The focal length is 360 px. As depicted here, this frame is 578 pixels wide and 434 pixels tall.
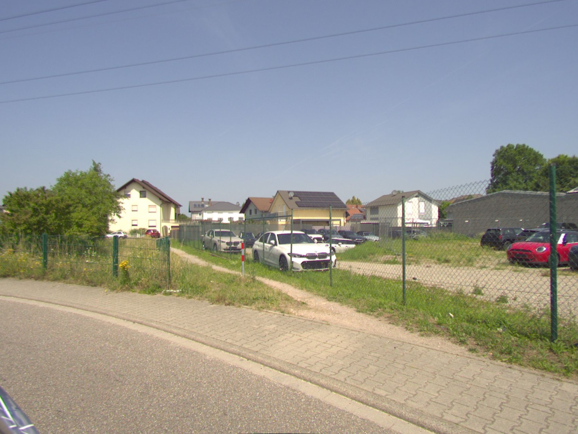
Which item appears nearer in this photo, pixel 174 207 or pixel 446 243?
pixel 446 243

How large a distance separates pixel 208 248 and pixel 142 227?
50.3m

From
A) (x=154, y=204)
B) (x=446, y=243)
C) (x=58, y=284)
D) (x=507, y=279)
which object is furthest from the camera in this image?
(x=154, y=204)

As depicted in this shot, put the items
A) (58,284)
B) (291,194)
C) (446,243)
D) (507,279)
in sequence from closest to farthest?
(58,284) → (507,279) → (446,243) → (291,194)

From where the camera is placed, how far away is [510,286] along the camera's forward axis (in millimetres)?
9921

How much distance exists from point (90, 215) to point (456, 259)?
28.3 meters

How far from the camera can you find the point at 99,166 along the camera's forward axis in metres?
53.4

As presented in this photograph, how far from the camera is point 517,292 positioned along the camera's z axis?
896cm

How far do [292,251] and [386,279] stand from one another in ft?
9.96

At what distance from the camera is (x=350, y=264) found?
56.5 ft

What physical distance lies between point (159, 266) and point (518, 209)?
40682mm

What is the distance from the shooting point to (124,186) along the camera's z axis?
6765cm

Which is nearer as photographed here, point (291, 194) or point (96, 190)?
point (96, 190)

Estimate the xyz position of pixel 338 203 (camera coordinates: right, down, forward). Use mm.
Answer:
(7637, -2011, 55832)

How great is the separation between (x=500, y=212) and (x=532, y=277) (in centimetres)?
3260

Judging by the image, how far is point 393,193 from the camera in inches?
2583

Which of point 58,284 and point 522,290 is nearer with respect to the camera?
point 58,284

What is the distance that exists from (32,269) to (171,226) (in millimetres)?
62827

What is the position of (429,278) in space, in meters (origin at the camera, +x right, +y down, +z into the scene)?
(4.44, 1.88, 11.47)

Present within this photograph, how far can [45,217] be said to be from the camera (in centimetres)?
1994

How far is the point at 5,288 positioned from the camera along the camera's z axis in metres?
7.85

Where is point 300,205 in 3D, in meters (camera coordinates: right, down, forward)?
(1.66, -1.56, 52.62)

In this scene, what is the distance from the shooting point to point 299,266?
451 inches
